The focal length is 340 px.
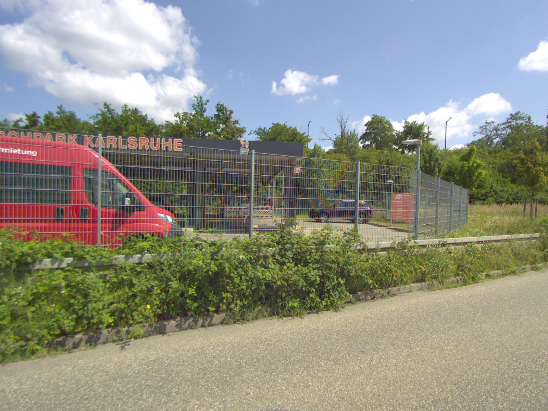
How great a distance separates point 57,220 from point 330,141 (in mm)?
63477

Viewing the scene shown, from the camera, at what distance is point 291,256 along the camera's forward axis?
548cm

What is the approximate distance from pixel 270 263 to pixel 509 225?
8.57 m

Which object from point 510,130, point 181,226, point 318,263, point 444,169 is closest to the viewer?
point 181,226

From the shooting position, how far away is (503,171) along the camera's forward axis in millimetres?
38667

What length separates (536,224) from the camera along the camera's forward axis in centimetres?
991

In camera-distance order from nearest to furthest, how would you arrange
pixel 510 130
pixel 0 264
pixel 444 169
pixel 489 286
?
pixel 0 264 < pixel 489 286 < pixel 444 169 < pixel 510 130

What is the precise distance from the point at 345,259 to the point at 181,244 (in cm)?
263

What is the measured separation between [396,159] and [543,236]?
34178mm

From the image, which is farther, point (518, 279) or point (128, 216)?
point (518, 279)

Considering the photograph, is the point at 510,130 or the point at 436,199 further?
the point at 510,130

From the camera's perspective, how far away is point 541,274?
777 centimetres

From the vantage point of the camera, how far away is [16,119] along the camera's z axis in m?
47.1

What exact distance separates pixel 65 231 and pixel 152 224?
173 cm

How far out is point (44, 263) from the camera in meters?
3.95

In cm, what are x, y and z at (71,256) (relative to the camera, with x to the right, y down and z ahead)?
(-246, 59, 415)

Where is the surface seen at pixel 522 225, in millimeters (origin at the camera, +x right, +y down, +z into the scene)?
(7703, 588, 10279)

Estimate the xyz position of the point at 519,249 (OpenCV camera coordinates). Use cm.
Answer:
(660, 115, 892)

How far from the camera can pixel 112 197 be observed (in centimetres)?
540

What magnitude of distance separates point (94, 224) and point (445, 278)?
261 inches

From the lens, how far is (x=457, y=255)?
7.52 metres

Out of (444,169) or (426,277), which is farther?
(444,169)

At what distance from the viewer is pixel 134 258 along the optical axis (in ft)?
14.4
